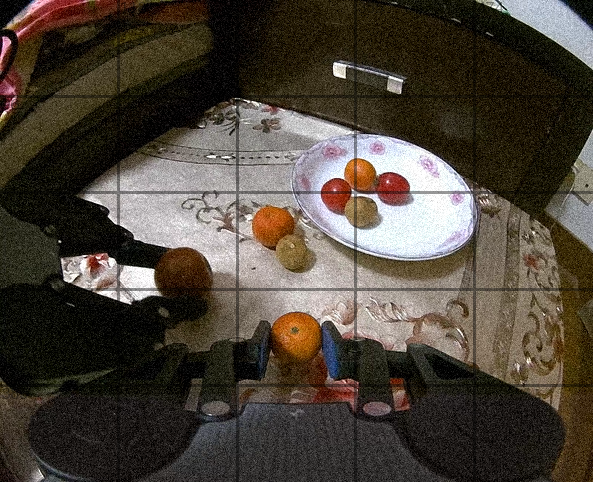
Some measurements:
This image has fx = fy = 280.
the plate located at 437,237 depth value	22.6 cm
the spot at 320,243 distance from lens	23.9 cm
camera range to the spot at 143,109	31.3 cm
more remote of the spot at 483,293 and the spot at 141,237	the spot at 141,237
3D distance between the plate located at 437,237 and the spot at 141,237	27.9 cm
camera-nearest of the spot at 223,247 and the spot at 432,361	the spot at 432,361
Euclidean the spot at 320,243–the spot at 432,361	17.1 cm
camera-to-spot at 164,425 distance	4.4 cm
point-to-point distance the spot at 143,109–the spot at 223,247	27.9 cm
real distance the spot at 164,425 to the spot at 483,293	25.1 cm
